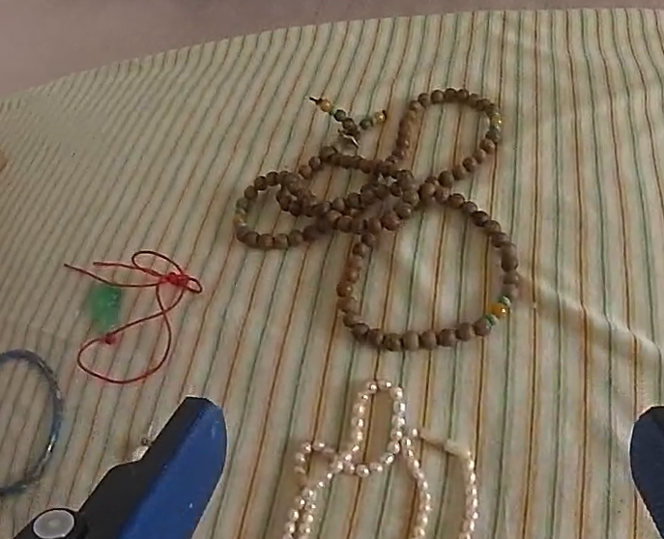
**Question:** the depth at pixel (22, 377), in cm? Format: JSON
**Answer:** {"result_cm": 24.8}

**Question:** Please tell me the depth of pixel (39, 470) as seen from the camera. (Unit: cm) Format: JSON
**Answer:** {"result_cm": 21.9}

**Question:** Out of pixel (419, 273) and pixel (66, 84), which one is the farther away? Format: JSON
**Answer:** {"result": "pixel (66, 84)"}

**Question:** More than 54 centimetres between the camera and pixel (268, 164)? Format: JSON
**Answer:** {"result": false}

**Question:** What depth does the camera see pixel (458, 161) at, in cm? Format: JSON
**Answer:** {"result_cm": 25.9}

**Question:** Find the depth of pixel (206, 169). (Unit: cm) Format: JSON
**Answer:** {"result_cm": 29.6}

